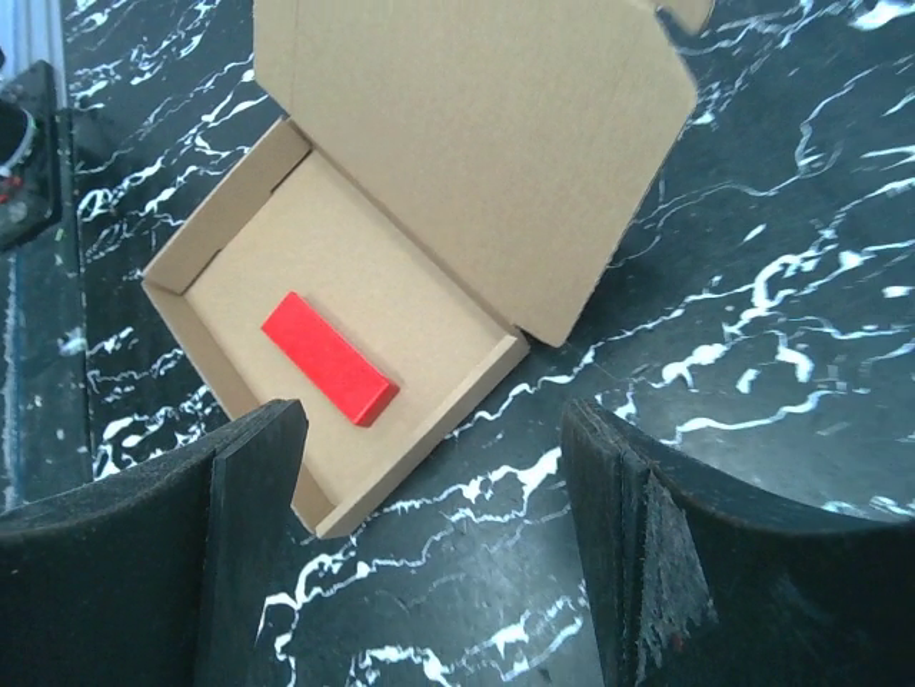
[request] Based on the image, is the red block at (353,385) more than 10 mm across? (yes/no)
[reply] yes
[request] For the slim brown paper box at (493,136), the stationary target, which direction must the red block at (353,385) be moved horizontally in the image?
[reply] right
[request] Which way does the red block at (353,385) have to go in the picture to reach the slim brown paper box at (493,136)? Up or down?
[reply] up
